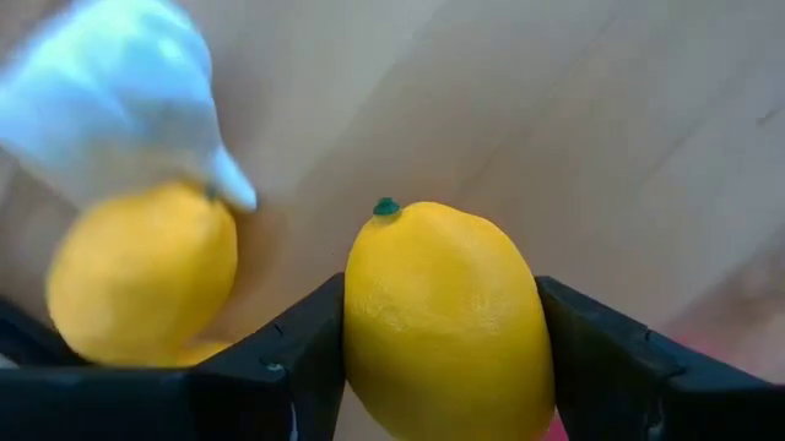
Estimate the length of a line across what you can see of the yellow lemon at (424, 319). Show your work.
True size ≈ 4.4 cm
Edge pixels: (345, 319), (543, 319)
Size in pixels = 543 - 345 = 198 px
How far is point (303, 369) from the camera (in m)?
0.066
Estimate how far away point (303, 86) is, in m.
0.142
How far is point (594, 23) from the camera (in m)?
0.132
